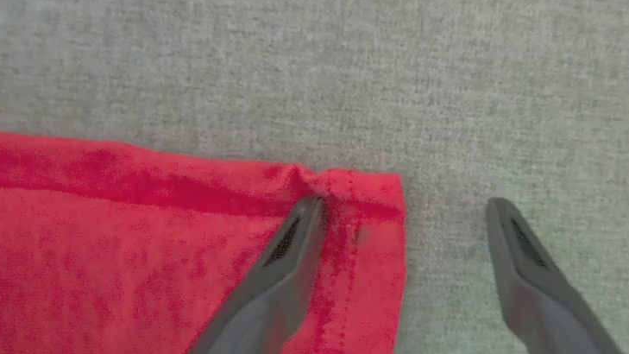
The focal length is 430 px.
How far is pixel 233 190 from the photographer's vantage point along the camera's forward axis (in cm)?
10.0

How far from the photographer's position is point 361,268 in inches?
3.96

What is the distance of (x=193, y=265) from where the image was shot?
4.04 inches

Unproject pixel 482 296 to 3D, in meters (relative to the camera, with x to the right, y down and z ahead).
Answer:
(0.041, 0.030, 0.101)

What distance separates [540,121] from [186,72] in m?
0.09

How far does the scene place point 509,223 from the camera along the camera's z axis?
0.287 feet

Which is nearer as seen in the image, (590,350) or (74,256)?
(590,350)

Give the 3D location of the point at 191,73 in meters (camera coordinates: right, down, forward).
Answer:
(-0.027, -0.023, 0.102)

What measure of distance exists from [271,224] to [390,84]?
43mm

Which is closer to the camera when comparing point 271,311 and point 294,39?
point 271,311

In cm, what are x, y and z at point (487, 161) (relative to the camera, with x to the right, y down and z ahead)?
(4.2, -0.4, 9.9)

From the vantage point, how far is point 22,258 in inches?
4.07

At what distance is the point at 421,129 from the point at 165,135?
0.190 feet

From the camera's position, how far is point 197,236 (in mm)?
103

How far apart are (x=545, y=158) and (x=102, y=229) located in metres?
0.10

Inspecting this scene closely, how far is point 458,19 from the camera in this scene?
9.7 cm

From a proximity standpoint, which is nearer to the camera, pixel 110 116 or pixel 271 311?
pixel 271 311

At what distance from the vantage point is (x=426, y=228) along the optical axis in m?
0.10

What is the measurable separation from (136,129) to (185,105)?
12 mm

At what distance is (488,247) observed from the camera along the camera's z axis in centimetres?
9.1

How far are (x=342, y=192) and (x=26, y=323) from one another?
0.07m
